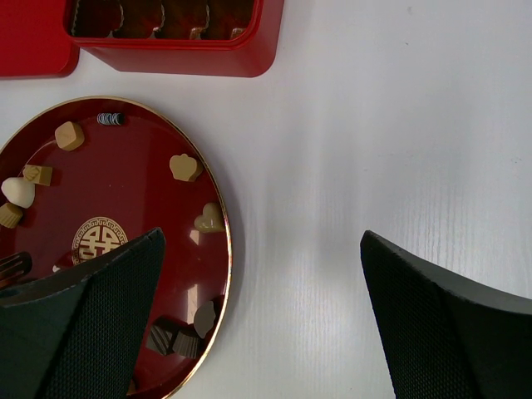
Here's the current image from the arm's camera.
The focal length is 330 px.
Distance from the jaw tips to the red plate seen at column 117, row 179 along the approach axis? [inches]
5.6 inches.
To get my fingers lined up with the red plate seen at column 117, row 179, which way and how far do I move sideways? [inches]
5.8 inches to the left.
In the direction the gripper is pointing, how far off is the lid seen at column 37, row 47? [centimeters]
28.3 centimeters.
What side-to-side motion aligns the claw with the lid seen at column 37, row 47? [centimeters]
25.9 centimeters to the left.
